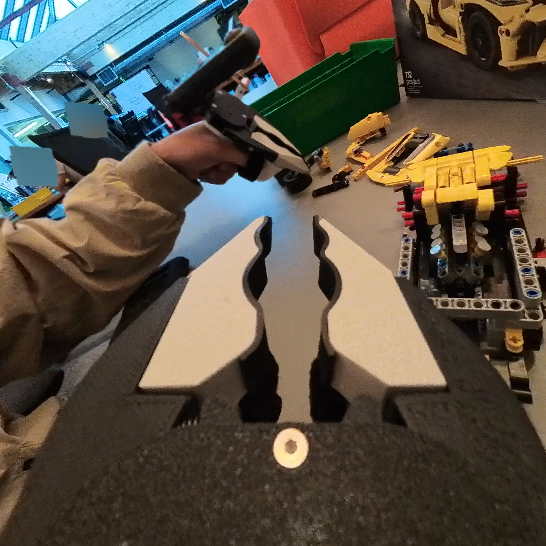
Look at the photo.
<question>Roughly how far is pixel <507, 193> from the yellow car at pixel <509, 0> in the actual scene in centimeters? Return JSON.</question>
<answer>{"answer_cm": 24.1}</answer>
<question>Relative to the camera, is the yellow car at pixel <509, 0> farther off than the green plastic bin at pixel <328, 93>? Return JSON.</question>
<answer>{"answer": false}</answer>
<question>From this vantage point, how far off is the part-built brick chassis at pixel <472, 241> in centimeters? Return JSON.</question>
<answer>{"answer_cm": 18.5}</answer>
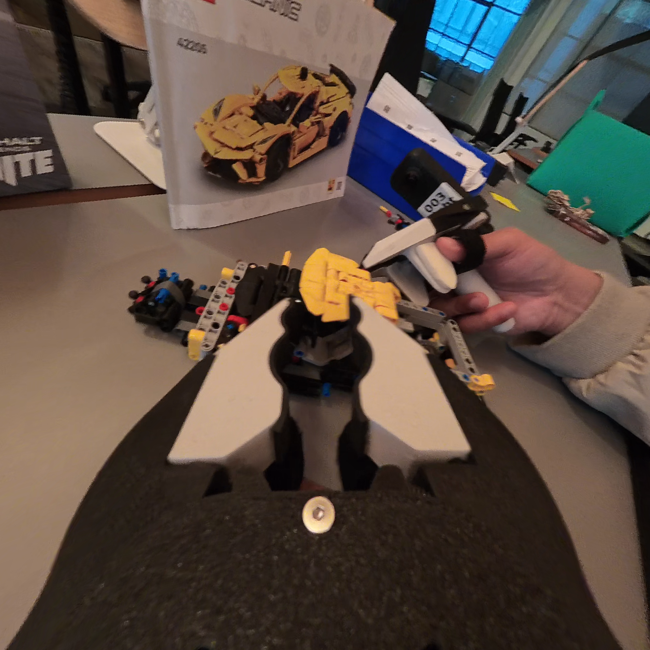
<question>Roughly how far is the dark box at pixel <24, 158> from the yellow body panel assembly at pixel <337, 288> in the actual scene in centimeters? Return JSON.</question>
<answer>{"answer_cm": 26.0}</answer>
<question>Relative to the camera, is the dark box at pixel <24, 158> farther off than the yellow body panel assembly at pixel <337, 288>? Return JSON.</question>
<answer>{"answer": true}</answer>
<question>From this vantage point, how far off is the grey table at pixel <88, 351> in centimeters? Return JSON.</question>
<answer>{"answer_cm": 16.3}</answer>
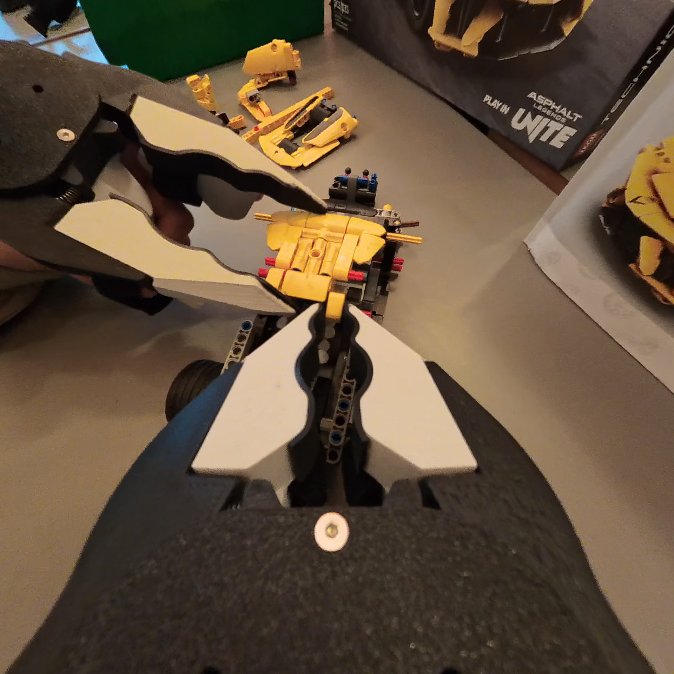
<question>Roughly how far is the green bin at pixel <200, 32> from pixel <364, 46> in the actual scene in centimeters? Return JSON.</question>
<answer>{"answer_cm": 20.6}</answer>
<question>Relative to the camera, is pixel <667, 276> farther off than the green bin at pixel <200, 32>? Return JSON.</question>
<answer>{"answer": false}</answer>
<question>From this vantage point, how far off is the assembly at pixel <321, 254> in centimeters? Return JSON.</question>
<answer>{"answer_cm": 15.5}</answer>
